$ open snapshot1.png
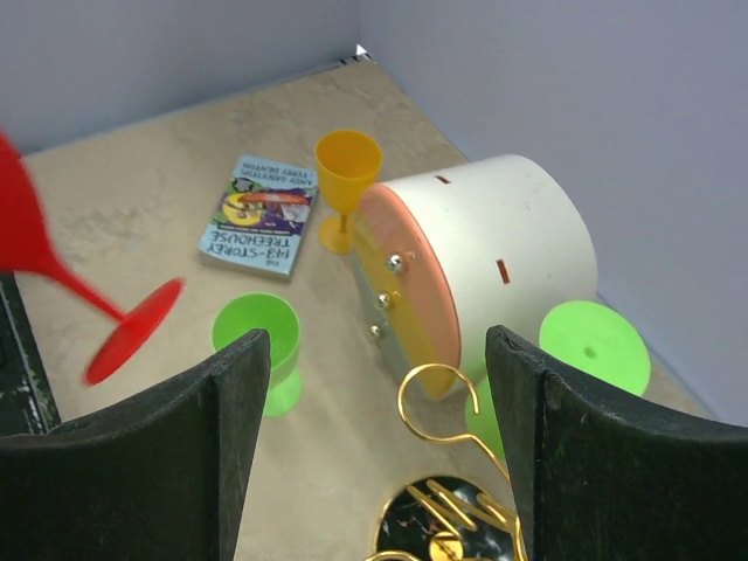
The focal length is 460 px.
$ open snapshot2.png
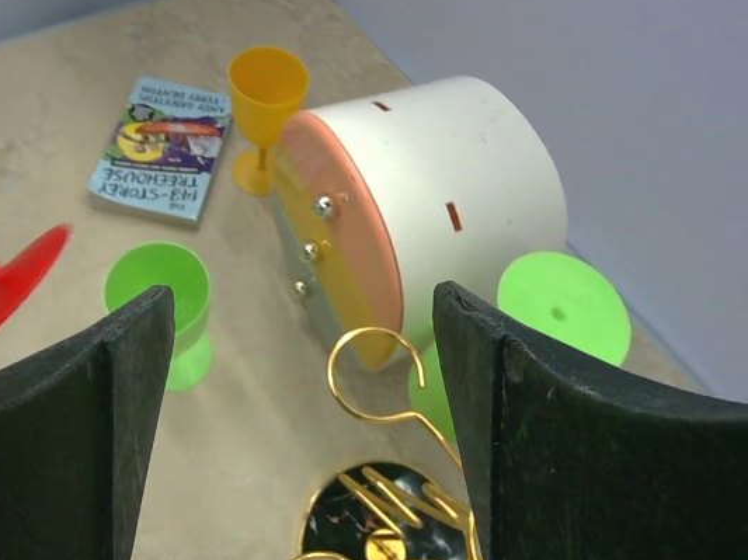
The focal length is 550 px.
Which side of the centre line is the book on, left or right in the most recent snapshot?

left

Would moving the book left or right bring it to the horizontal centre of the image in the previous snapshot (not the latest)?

right

